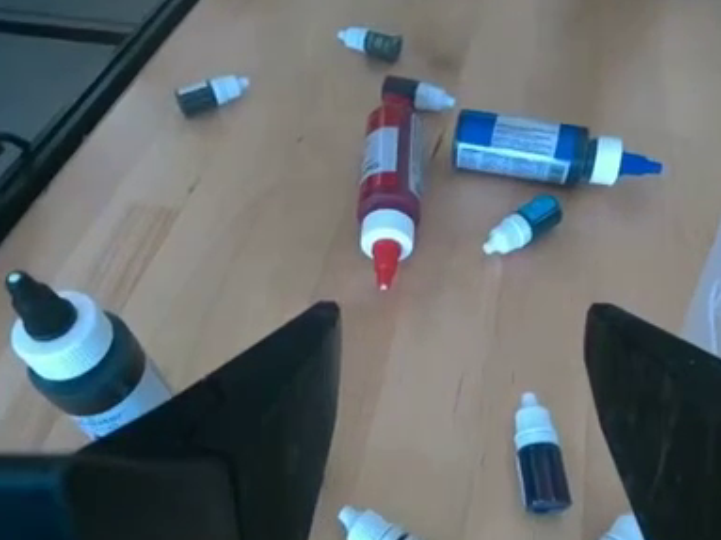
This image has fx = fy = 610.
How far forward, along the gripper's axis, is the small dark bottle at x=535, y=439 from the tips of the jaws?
11.1 cm
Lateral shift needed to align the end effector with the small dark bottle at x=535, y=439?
right by 4.0 cm
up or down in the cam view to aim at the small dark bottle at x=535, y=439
down
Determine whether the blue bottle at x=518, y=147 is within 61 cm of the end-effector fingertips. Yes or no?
yes
